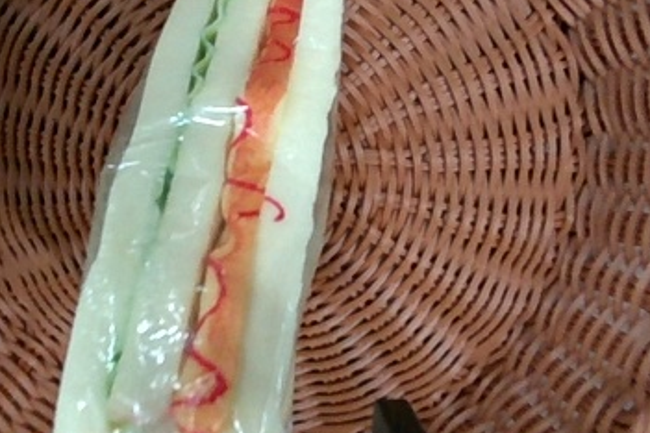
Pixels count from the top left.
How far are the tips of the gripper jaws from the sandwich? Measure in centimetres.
around 4.1 cm
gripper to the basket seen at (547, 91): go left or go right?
right
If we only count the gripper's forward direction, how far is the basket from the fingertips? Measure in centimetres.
around 8.0 cm
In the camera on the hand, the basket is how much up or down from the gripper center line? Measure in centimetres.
6.7 cm up
